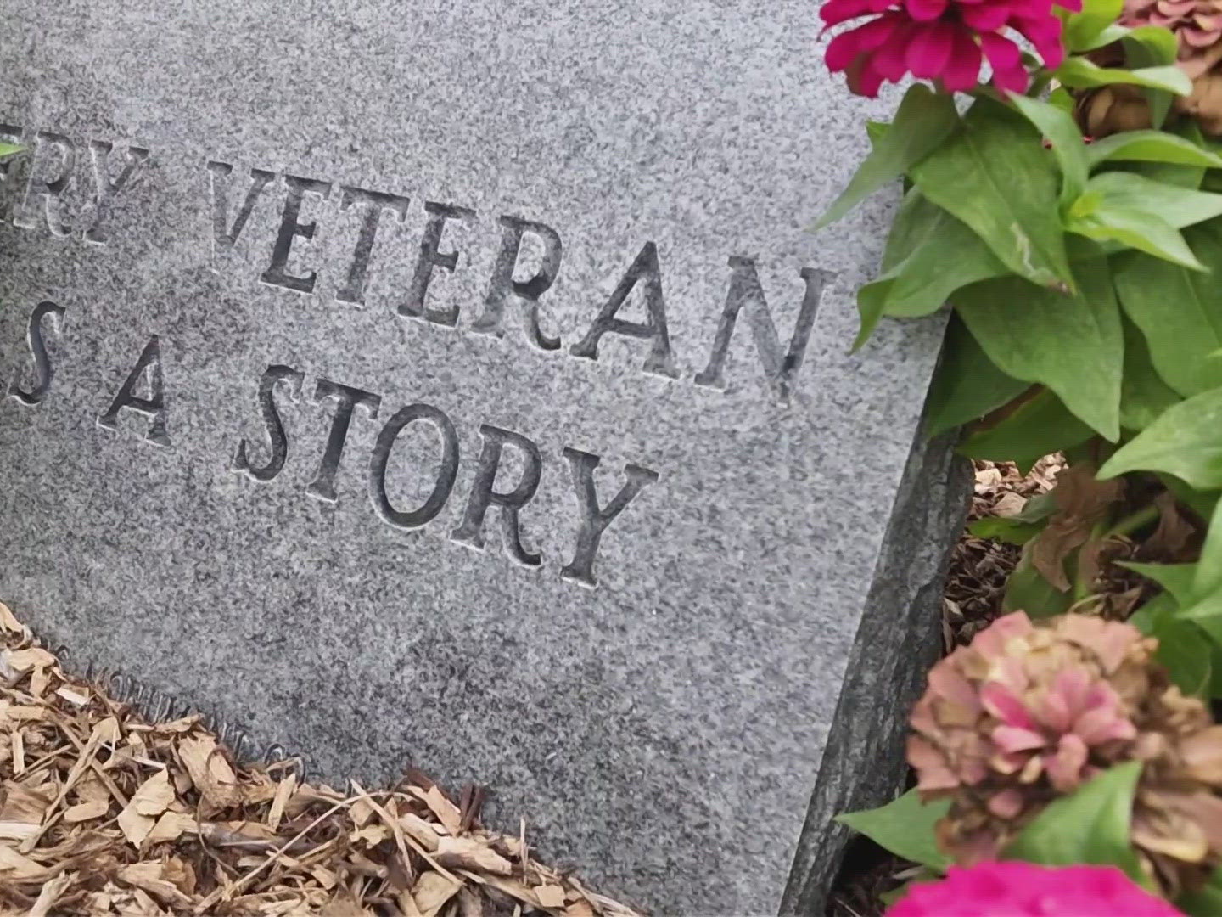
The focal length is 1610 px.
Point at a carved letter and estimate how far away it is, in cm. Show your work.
Position in the image: (501, 500)
Endpoints: (507, 431), (509, 555)
Span in pixels = sqrt((509 - 507)^2 + (555 - 431)^2) = 124 px
Real span ≈ 4.8 cm
Depth = focal length * real span / span in pixels = 1610 * 4.8 / 124 = 62.3 cm
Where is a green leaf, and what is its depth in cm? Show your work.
Position in the image: (1001, 191)
Endpoints: (964, 120), (1065, 289)
Span in pixels = sqrt((1065 - 964)^2 + (289 - 120)^2) = 197 px
Real span ≈ 6.3 cm
Depth = focal length * real span / span in pixels = 1610 * 6.3 / 197 = 51.5 cm
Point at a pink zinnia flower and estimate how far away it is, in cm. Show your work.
Position in the image: (1032, 893)
Endpoints: (895, 902), (1179, 913)
Span in pixels = sqrt((1179 - 895)^2 + (913 - 902)^2) = 284 px
Real span ≈ 6.3 cm
Depth = focal length * real span / span in pixels = 1610 * 6.3 / 284 = 35.7 cm
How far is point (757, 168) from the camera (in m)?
0.587
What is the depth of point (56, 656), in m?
0.738
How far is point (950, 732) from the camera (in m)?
0.419
